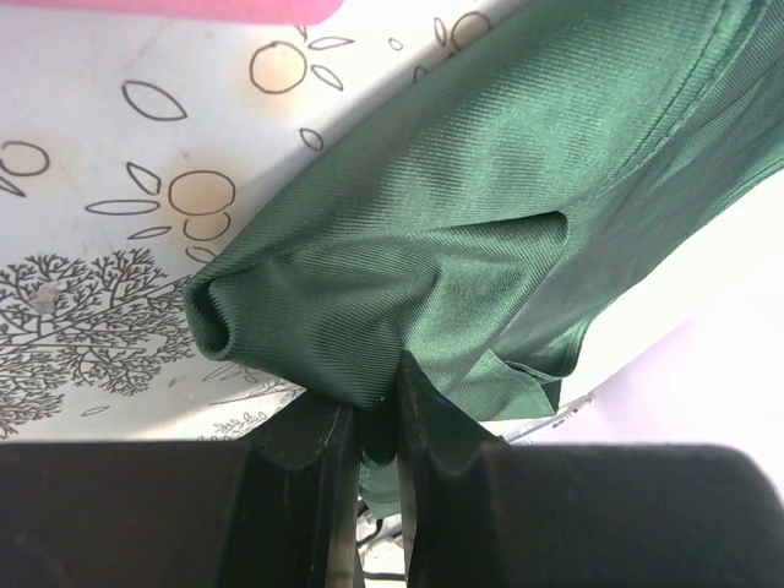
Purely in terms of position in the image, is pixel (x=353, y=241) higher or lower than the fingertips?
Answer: higher
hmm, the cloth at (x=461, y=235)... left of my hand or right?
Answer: right
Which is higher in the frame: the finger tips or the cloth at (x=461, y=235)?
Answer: the cloth at (x=461, y=235)
